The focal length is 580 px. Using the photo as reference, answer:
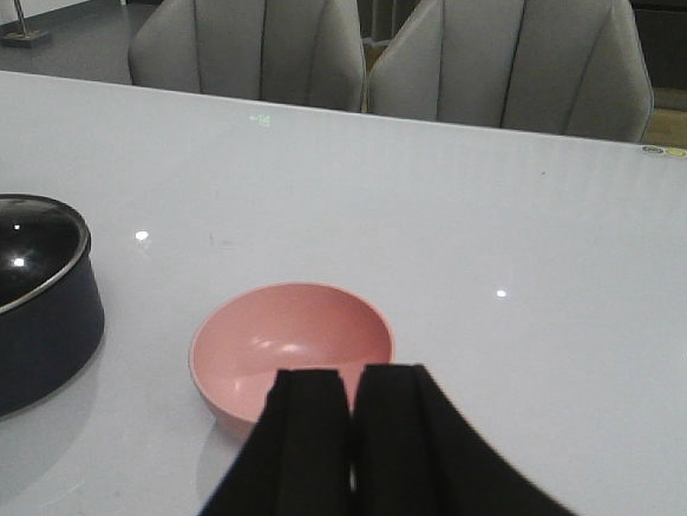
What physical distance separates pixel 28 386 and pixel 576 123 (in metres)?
0.934

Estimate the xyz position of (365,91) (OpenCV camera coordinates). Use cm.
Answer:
(4.0, -30.6, 106.6)

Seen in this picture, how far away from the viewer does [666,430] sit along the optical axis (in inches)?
15.89

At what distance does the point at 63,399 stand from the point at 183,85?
2.973 feet

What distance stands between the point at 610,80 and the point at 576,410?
2.354 ft

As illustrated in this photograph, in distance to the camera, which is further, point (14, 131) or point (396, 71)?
point (396, 71)

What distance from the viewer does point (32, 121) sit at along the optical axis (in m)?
0.856

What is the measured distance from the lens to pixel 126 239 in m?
0.594

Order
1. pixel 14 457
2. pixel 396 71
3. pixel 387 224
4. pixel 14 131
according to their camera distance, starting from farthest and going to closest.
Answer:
pixel 396 71 → pixel 14 131 → pixel 387 224 → pixel 14 457

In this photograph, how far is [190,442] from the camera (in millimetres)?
388

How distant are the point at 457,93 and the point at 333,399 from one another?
107.5 cm

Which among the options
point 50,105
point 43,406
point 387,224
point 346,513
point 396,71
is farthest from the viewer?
point 396,71

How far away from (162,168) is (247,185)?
0.400ft

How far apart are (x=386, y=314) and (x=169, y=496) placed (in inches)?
8.83

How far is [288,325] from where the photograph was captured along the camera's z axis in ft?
1.425

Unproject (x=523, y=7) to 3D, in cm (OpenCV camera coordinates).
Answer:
(32.3, -45.0, 105.2)

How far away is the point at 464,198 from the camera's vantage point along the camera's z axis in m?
0.674

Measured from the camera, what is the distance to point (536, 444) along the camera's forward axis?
1.287 feet

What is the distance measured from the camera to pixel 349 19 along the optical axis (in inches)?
42.46

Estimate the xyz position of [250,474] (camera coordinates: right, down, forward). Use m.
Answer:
(-0.012, 0.029, 0.079)

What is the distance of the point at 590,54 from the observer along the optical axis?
0.987 meters

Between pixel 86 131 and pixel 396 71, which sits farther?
pixel 396 71

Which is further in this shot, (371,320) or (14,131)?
(14,131)
